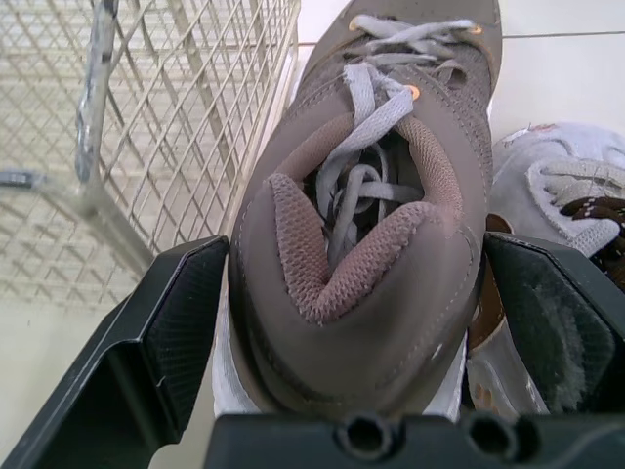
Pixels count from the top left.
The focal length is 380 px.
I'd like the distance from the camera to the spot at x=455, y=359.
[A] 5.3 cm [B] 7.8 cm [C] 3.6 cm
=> [B] 7.8 cm
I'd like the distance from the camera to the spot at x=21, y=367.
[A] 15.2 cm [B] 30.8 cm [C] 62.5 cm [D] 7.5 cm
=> [A] 15.2 cm
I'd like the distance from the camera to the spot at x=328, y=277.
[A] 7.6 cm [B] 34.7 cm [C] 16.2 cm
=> [A] 7.6 cm
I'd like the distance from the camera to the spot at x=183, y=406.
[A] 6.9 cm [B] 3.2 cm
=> [A] 6.9 cm
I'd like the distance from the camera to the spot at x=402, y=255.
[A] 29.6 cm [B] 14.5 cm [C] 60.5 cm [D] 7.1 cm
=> [D] 7.1 cm
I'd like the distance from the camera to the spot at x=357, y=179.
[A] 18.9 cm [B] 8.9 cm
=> [B] 8.9 cm
